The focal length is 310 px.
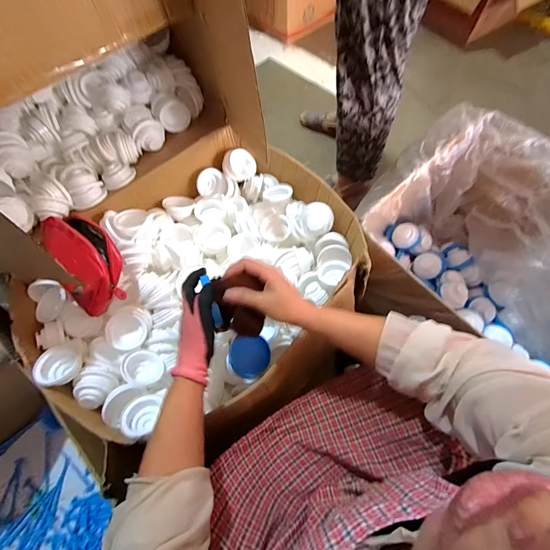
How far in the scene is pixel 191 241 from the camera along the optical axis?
0.73 metres

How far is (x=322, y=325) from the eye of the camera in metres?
0.42

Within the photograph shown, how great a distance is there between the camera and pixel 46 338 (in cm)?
56.4

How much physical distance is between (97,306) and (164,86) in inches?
20.92

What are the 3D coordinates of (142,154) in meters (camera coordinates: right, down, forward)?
(-0.313, -0.284, 0.743)

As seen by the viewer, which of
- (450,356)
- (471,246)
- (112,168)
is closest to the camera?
(450,356)

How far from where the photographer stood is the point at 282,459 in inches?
20.68

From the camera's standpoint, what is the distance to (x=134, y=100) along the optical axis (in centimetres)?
74.9

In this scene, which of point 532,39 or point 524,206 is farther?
point 532,39

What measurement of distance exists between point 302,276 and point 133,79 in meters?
0.61

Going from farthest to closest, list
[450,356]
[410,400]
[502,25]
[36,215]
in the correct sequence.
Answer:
[502,25] > [36,215] > [410,400] > [450,356]

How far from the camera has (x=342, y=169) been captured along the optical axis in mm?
1073

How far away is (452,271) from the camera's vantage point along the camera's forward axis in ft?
2.95

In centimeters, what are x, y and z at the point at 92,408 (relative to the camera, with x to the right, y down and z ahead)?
(-30.1, 22.0, 51.7)

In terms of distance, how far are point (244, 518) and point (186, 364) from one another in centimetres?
23.6

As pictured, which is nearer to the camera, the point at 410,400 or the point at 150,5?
the point at 410,400

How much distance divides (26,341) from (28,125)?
433 mm

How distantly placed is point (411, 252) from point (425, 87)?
2.693 feet

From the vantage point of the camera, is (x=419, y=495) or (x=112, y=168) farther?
(x=112, y=168)

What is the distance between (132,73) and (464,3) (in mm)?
1512

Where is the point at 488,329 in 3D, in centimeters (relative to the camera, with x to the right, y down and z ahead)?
(53.5, 13.7, 79.0)

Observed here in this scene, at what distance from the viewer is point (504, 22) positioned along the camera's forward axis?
138.0 cm

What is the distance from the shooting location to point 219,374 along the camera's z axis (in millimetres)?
590
